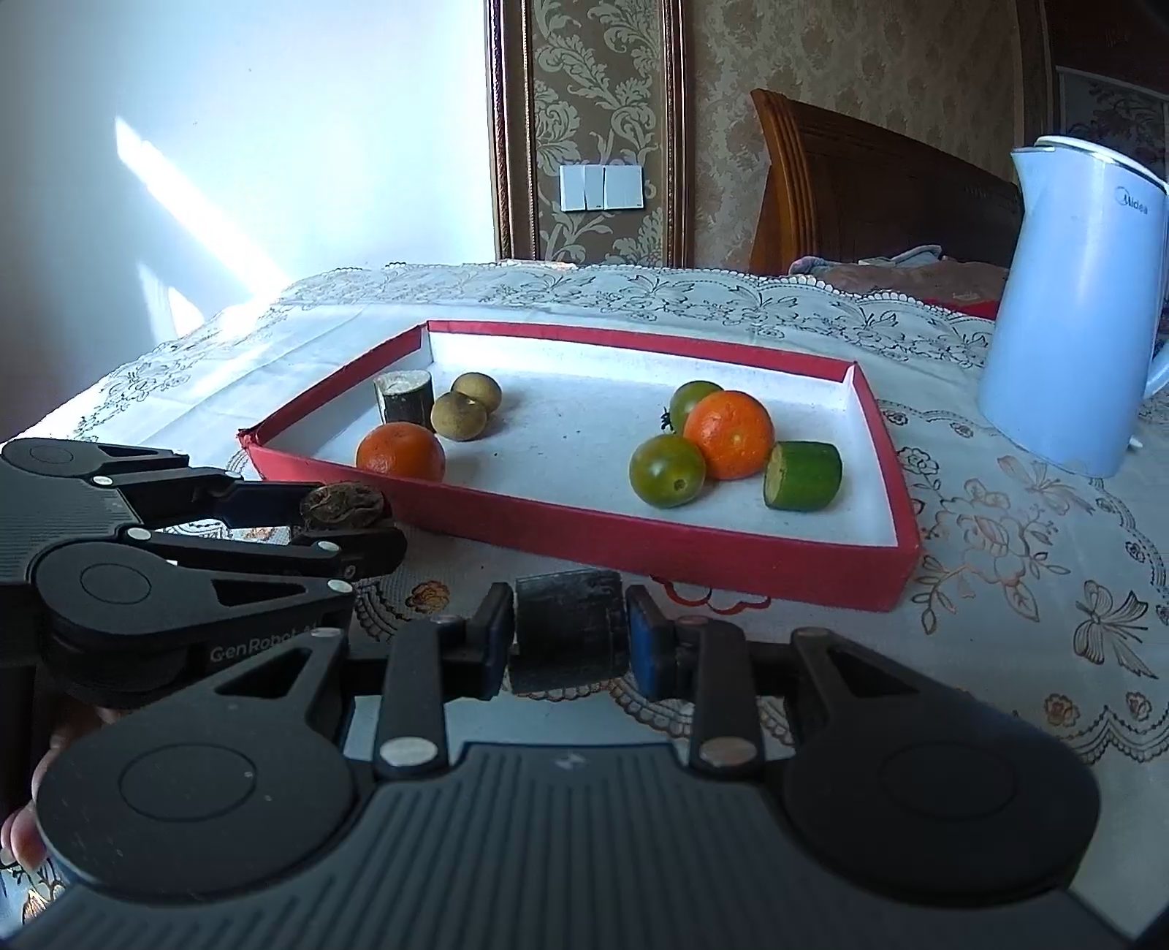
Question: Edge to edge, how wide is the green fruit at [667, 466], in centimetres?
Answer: Probably around 3.3 centimetres.

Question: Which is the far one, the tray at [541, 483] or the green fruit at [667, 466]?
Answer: The tray is more distant.

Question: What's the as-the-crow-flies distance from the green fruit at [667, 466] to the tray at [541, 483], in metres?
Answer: About 0.067 metres apart.

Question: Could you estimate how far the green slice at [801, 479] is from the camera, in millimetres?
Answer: Looks like 224 millimetres.

